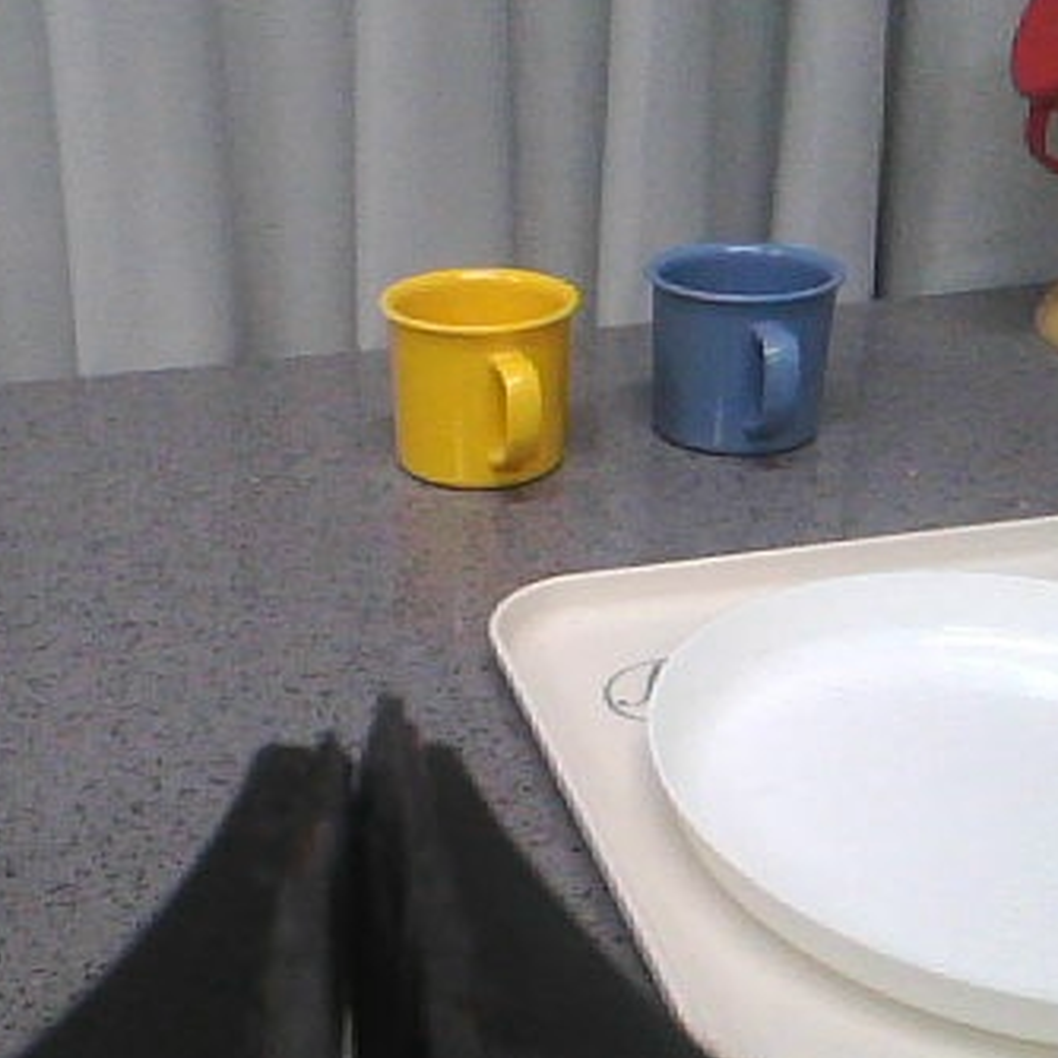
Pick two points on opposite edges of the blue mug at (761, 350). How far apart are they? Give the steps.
True size ~ 6.5 cm
Endpoints: (654, 350), (825, 350)
Apparent size = 825 - 654 = 171 px
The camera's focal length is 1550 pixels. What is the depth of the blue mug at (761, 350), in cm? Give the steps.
Distance from the camera = focal length * true size / apparent size = 1550 * 6.5 / 171 = 58.9 cm
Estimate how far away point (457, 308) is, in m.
0.622
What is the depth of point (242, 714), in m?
0.454
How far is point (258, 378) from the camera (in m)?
0.720
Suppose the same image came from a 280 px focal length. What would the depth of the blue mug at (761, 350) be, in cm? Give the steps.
Distance from the camera = focal length * true size / apparent size = 280 * 6.5 / 171 = 10.6 cm
